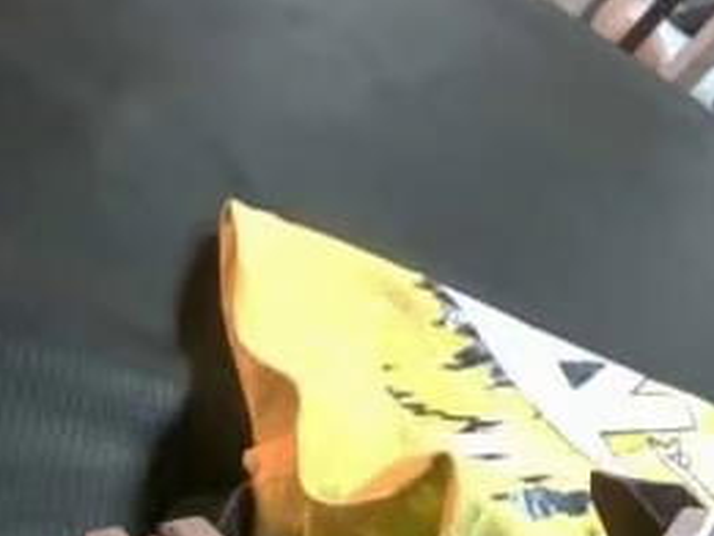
Operator: If you stretched a string from the surface at (352, 174) straight to the surface at (212, 443), how long would it be?
Robot: ~12.5 cm.
Operator: Please report the distance between the lens and the surface at (413, 259).
Robot: ~30.6 cm.
Operator: If I'm looking through this camera, how far away is the surface at (643, 147)?
Robot: ~47.0 cm.
Operator: Between the surface at (413, 259) and the surface at (361, 26), how far is it?
Robot: ~12.2 cm.
Operator: Give the depth of the surface at (361, 26) relative to the camera.
Robot: ~37.7 cm.
Operator: depth check: the surface at (484, 127) beyond the surface at (212, 443)? Return a boolean.
Robot: True
Operator: Is the gap between the camera and the surface at (352, 174) smaller than 14 cm? Return a boolean.
Robot: False
